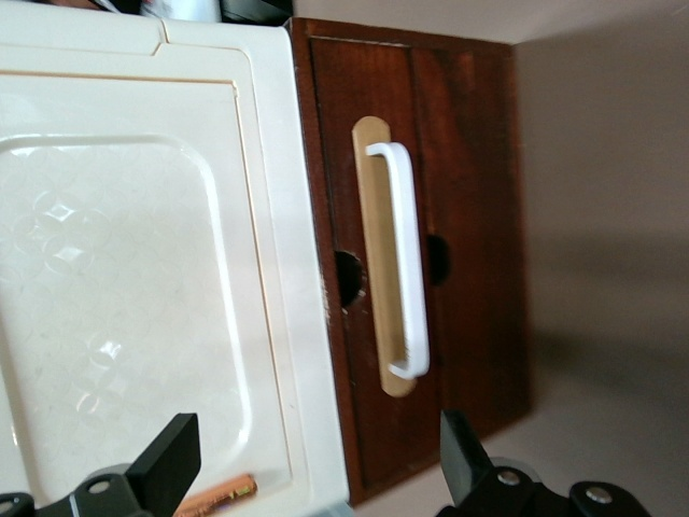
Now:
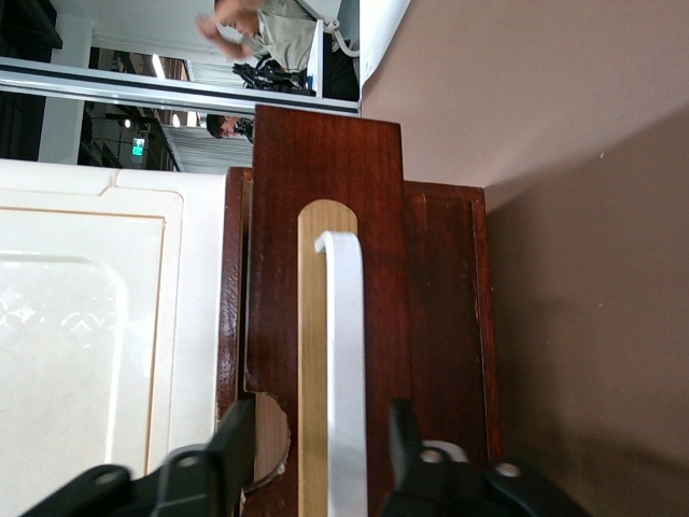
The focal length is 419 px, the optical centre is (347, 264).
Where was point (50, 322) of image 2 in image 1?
[138, 215]
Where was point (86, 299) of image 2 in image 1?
[171, 185]
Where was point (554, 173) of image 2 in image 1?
[619, 28]
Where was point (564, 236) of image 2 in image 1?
[623, 89]
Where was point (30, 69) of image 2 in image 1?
out of view
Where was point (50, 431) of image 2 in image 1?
[171, 326]
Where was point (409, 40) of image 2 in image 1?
out of view
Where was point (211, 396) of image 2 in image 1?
[314, 269]
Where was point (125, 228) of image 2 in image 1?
[193, 97]
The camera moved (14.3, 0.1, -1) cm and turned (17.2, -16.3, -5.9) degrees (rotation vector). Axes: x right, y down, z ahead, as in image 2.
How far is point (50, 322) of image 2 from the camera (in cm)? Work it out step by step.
Match in image 1: (138, 215)
Lens distortion: small
Without the rotation = (138, 215) rotated by (-17.2, 16.3, 5.9) degrees = (271, 327)
Parallax in x = 271 - 50 = 221 px
Pixels from centre = 271 - 347 = -76 px
Depth = (focal length × move right - pixels from centre × move ahead) / parallax = (419 × 14.3 - (-76) × (-1)) / 221 = (5991.7 - 76) / 221 = 5915.7 / 221 = 26.8 cm
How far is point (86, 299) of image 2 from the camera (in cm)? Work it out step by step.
Match in image 1: (171, 185)
Lens distortion: small
Without the rotation = (171, 185) rotated by (-17.2, 16.3, 5.9) degrees = (303, 303)
Parallax in x = 303 - 86 = 217 px
Pixels from centre = 303 - 347 = -44 px
Depth = (focal length × move right - pixels from centre × move ahead) / parallax = (419 × 14.3 - (-44) × (-1)) / 217 = (5991.7 - 44) / 217 = 5947.7 / 217 = 27.4 cm
